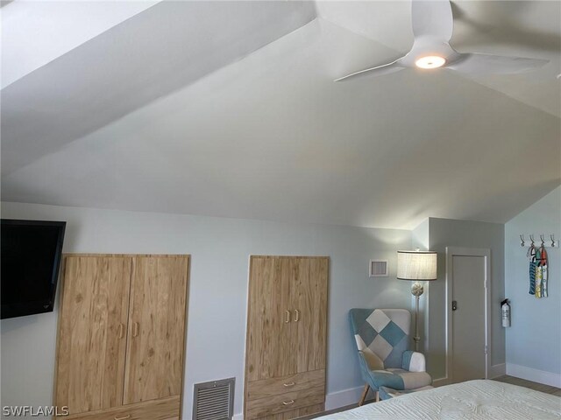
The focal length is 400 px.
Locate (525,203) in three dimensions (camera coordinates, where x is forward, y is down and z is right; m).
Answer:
(5.19, -0.08, 3.17)

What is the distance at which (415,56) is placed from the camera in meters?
1.68

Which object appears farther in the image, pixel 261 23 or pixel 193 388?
pixel 193 388

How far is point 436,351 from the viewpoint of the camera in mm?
4629

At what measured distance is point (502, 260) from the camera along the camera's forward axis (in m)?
5.48

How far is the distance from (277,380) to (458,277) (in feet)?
8.66

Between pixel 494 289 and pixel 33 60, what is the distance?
5.63 metres

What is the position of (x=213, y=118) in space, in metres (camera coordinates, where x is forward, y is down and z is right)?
(2.48, -0.57, -0.41)

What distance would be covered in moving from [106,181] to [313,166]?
1.52m

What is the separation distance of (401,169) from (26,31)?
291 centimetres

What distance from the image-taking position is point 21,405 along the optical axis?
8.50ft

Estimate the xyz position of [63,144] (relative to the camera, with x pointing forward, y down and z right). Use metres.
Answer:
(2.33, -0.38, -1.26)

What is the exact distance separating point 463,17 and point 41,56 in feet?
6.11

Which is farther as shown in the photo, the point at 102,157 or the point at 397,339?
the point at 397,339

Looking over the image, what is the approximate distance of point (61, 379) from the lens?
2.72m

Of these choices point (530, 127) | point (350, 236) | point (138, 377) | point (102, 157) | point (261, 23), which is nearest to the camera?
point (261, 23)

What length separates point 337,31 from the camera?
208cm

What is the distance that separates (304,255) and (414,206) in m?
1.35

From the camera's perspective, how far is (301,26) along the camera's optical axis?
78.8 inches

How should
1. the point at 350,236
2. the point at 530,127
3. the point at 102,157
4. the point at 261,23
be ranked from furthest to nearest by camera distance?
the point at 350,236, the point at 530,127, the point at 102,157, the point at 261,23

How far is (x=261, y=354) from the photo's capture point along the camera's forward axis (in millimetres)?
3619

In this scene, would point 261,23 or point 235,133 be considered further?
point 235,133

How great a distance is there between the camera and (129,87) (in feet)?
6.48
